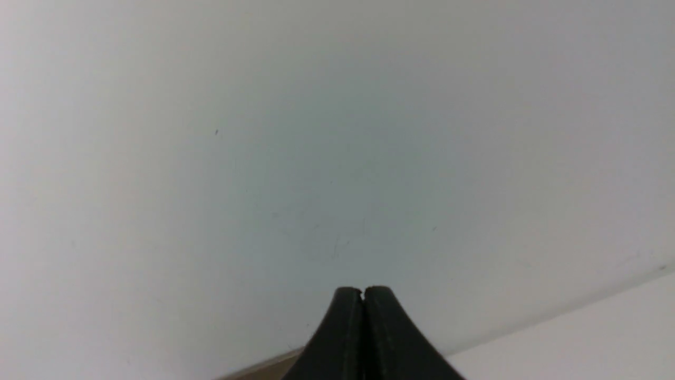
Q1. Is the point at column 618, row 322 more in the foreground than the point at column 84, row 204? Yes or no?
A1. Yes.

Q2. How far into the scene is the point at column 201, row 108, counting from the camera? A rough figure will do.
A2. 22 inches.

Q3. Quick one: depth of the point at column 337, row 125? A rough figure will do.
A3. 22 inches.

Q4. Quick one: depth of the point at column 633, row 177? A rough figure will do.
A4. 22 inches.

